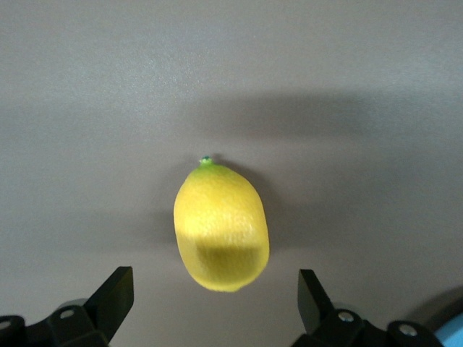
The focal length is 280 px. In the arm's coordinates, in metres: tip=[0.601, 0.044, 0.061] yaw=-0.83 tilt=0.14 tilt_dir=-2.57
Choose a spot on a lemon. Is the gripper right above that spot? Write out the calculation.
Lemon: pixel (219, 216)
Where the gripper would land: (217, 274)
Error right in the image ≈ 0.003 m
Error up in the image ≈ 0.037 m
Image right, in the arm's axes = (cos(yaw), sin(yaw)) = (cos(-0.83), sin(-0.83)) = (0.675, -0.738)
Image up, in the arm's axes = (-sin(yaw), cos(yaw)) = (0.738, 0.675)
Move = error right × image right + error up × image up = 0.003 × (0.675, -0.738) + 0.037 × (0.738, 0.675) = (0.029, 0.023) m
Target = tip + move = (0.601, 0.044) + (0.029, 0.023) = (0.630, 0.067) m
Distance to move = √(0.029² + 0.023²) = 0.037 m
Lined up (within 0.02 m)? 0.037 ≥ 0.02, so no
